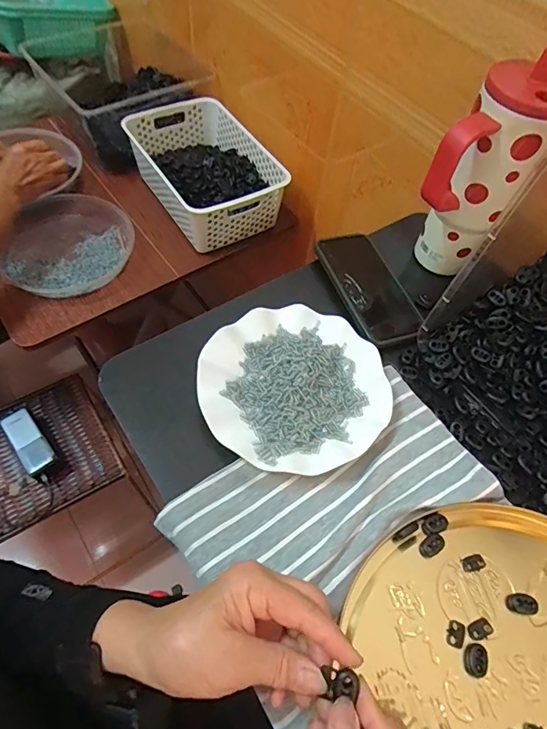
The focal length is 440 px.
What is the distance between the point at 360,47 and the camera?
60.3cm

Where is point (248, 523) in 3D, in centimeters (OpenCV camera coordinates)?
(-2.2, 13.7, 38.4)

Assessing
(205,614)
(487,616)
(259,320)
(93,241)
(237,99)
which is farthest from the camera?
(237,99)

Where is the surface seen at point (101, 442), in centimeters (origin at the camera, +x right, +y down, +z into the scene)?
(-33.3, 15.1, 86.1)

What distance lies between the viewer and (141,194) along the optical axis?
0.927m

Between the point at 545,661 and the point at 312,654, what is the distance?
20.1 centimetres

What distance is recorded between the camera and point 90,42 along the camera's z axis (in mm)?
1150

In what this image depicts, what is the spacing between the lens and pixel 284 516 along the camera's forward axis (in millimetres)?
391

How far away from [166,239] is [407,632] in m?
0.739

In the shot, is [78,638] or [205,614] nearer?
[205,614]

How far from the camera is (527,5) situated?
0.436 m

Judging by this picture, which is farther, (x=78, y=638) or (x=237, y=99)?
(x=237, y=99)

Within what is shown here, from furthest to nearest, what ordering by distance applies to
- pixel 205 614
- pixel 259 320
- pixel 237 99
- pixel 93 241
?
1. pixel 237 99
2. pixel 93 241
3. pixel 259 320
4. pixel 205 614

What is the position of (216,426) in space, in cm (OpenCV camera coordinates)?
(-5.3, 5.7, 41.4)

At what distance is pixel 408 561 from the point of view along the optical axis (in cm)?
37.7

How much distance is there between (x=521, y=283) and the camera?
46.6 centimetres

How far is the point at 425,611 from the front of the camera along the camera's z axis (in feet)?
1.174

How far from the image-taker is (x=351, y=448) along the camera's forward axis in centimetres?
41.0

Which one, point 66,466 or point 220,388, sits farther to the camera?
point 66,466

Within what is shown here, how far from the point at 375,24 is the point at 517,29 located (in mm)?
185

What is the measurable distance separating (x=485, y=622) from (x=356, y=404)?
8.09 inches

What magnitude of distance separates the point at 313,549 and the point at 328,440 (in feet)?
0.314

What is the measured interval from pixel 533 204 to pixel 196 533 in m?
0.485
